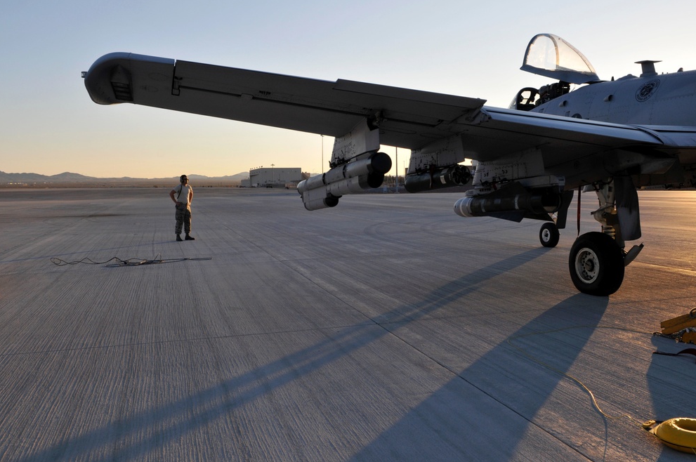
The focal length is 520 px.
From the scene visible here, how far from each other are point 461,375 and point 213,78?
386 centimetres

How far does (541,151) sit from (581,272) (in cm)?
187

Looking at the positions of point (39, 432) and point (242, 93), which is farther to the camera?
point (242, 93)

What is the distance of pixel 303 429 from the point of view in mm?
3418

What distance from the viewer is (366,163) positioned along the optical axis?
6756mm

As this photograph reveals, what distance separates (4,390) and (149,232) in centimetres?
1369

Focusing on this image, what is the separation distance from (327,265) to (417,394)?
641 centimetres

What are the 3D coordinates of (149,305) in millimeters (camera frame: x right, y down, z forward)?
(-2731, 1021, 7117)

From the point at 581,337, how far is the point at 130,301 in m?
5.87

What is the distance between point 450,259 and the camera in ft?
35.6

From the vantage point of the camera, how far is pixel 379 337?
216 inches

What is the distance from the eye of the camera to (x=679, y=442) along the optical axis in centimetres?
304

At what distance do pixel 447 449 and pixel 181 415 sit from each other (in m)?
1.85

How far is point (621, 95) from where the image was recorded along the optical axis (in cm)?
832

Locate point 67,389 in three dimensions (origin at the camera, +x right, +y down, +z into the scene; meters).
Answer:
(-2.25, 1.27, 4.13)

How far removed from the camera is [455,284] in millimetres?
8312

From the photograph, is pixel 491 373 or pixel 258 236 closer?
pixel 491 373

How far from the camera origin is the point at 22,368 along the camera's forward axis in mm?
4609

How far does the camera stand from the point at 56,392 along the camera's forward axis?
4.07m

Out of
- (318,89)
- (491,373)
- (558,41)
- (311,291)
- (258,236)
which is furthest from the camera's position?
(258,236)

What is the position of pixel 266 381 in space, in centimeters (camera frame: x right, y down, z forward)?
(-67, 124, 426)

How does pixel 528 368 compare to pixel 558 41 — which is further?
pixel 558 41

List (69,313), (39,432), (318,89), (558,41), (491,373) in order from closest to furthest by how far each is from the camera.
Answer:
(39,432) → (491,373) → (318,89) → (69,313) → (558,41)
